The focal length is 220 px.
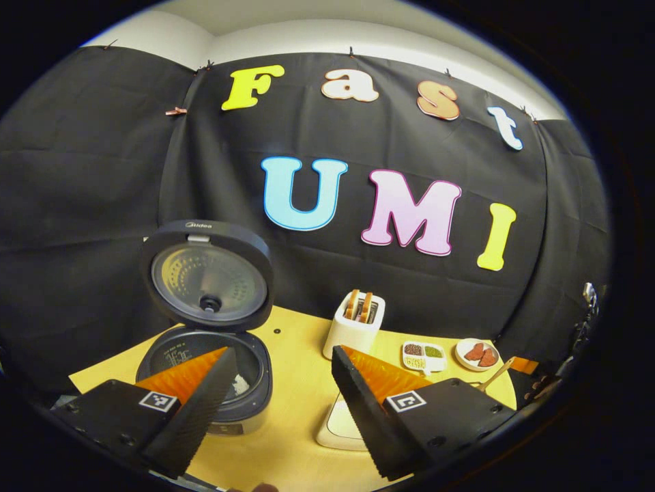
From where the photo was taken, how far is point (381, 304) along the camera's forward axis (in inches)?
24.64

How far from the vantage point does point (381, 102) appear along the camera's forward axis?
70.8 centimetres

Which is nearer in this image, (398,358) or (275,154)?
(398,358)

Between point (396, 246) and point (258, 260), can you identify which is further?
point (396, 246)

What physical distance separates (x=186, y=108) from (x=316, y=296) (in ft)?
4.146

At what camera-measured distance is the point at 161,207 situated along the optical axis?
810 millimetres

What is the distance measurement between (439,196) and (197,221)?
0.767 m

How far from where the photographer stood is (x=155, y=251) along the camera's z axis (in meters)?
0.255

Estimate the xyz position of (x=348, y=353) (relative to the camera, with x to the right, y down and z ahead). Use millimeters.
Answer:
(17, 82, 132)

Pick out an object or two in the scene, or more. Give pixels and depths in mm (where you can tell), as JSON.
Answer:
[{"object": "rice cooker", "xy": [251, 403], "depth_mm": 230}, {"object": "white container", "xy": [334, 427]}]

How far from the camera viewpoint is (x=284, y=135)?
787 mm

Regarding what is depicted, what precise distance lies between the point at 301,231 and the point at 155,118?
38.58 inches

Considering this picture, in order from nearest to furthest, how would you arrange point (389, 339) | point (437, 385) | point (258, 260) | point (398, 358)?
point (437, 385) → point (258, 260) → point (398, 358) → point (389, 339)

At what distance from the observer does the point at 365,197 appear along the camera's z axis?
2.556ft

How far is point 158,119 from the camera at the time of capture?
2.132ft

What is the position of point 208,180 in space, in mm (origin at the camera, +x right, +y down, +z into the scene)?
(-510, -334, 815)

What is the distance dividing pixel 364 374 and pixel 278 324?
65.2cm

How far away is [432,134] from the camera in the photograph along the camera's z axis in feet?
2.262
